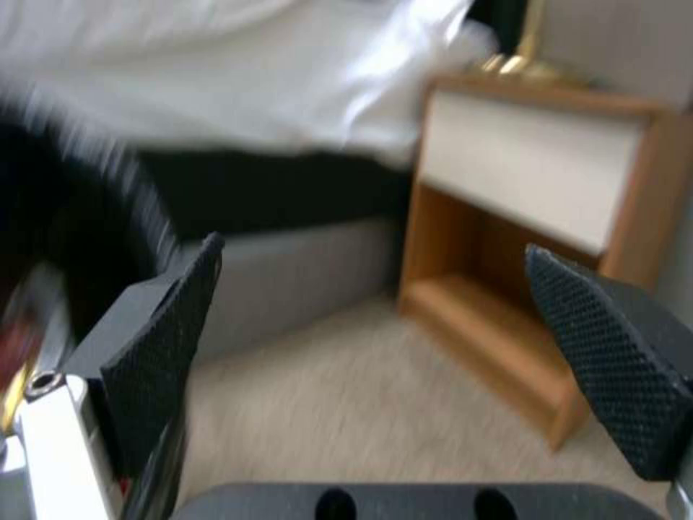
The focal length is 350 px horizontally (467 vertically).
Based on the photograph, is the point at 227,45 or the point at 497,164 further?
the point at 497,164

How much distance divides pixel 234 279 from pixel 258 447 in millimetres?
221

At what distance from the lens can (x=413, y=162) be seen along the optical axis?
790 millimetres

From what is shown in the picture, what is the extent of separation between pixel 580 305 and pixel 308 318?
686 millimetres

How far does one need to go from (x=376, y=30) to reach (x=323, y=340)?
1.501 feet

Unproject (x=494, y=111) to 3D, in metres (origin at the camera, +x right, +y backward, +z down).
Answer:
(0.252, -0.599, -0.190)

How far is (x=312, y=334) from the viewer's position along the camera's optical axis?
0.720 meters

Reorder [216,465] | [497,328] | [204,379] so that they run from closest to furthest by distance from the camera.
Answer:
1. [216,465]
2. [204,379]
3. [497,328]

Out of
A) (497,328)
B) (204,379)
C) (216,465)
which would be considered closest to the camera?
(216,465)

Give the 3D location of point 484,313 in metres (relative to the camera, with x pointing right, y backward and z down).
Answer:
(0.293, -0.750, 0.086)

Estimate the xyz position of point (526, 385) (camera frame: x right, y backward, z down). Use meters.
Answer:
(0.313, -0.609, 0.164)

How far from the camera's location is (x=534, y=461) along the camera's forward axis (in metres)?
0.533

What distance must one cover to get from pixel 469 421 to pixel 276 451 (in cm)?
31.5

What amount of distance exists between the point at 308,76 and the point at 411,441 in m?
0.476

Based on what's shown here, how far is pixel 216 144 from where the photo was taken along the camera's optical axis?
1.824ft

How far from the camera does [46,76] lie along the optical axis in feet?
1.349

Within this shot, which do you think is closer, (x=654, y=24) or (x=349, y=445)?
(x=349, y=445)

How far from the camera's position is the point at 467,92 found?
0.635 meters

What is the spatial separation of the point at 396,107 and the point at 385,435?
0.458m

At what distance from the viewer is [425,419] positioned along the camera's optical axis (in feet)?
1.892

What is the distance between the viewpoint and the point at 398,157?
748 mm

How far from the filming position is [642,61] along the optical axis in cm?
67.0
